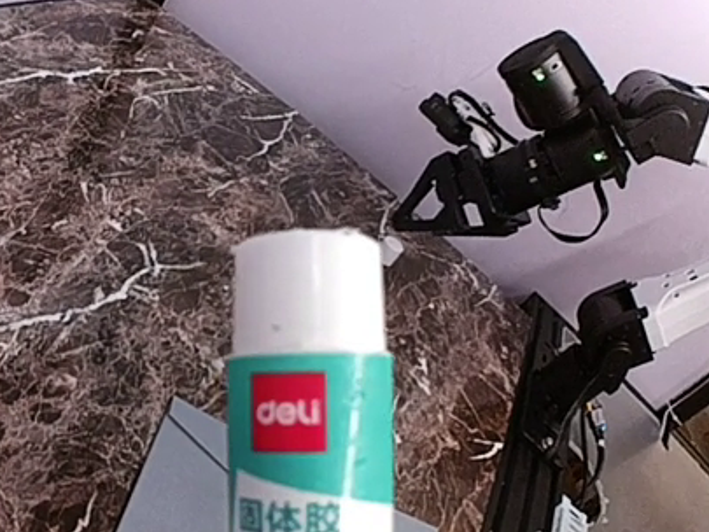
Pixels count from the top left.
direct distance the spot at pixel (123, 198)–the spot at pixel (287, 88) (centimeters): 44
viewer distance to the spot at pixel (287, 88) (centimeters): 85
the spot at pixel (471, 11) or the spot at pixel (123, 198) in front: spot at pixel (123, 198)
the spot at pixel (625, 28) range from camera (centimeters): 66
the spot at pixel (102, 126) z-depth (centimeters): 51
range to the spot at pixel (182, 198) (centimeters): 51
